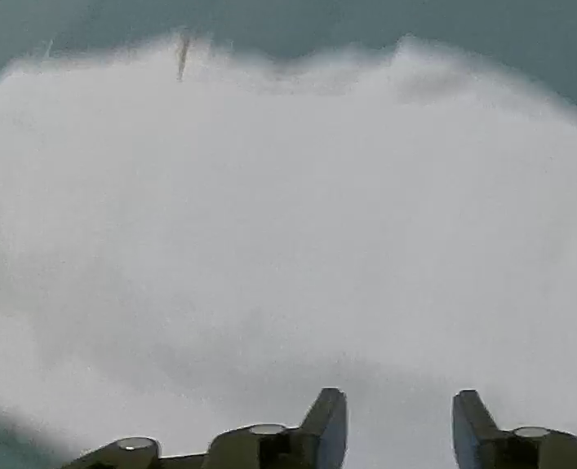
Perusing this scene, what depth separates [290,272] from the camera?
10.15 inches

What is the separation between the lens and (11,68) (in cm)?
51.1

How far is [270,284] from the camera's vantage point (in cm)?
25.6

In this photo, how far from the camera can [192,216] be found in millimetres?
300

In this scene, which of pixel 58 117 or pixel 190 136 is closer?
pixel 190 136

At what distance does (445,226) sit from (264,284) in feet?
0.268

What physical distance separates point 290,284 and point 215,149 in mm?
117

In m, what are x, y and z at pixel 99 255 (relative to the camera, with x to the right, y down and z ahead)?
(-0.094, 0.009, 0.294)

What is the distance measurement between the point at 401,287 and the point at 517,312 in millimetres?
47

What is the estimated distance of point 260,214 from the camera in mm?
290

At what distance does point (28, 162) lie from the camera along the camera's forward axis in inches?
14.76

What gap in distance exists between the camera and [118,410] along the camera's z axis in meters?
0.230

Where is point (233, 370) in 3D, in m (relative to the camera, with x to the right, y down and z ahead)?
(-0.022, 0.051, 0.230)

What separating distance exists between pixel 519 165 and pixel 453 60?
0.393 feet

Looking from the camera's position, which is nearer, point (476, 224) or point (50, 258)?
point (476, 224)

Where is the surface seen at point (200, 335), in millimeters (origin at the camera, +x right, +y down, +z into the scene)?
(-36, 40, 246)

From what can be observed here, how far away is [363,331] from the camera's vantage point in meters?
0.229

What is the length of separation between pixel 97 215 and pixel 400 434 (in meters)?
0.200

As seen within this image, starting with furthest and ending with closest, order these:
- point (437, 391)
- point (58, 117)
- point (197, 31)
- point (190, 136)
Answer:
point (197, 31), point (58, 117), point (190, 136), point (437, 391)

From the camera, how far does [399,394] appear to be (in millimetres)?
207

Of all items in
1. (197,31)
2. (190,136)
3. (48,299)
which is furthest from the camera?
(197,31)

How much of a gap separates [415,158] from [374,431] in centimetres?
14.6

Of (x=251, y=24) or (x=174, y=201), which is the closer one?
(x=174, y=201)
